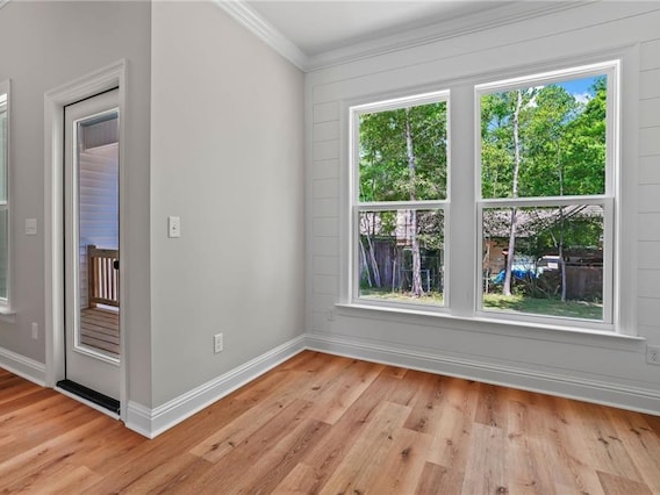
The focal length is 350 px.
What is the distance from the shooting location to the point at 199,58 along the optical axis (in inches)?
86.5

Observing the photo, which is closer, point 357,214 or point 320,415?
point 320,415

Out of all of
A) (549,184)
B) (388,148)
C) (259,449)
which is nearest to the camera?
(259,449)

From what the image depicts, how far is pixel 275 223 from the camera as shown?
3041 mm

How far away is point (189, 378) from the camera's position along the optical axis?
217 cm

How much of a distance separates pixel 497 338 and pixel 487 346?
10 cm

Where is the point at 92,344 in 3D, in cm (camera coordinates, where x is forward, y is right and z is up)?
(234, -164, -67)

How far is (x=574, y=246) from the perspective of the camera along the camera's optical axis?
8.57 ft

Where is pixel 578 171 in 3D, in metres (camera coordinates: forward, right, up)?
(2.59, 1.76, 0.54)

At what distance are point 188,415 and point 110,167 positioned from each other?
1683 mm

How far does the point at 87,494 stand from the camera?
57.6 inches

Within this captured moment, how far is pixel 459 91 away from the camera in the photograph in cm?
285

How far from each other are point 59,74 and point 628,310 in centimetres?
412

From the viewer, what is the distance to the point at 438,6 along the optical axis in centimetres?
263

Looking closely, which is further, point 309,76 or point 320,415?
point 309,76

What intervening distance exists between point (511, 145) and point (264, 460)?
8.99 ft

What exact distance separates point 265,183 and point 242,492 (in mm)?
2121

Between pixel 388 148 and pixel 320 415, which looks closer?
pixel 320 415

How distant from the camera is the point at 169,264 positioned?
2009 millimetres

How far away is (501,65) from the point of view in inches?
106

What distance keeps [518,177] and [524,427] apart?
1743 mm

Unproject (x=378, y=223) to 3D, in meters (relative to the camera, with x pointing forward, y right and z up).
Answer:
(3.26, 0.44, 0.22)

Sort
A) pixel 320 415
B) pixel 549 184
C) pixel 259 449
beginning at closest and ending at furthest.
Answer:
1. pixel 259 449
2. pixel 320 415
3. pixel 549 184
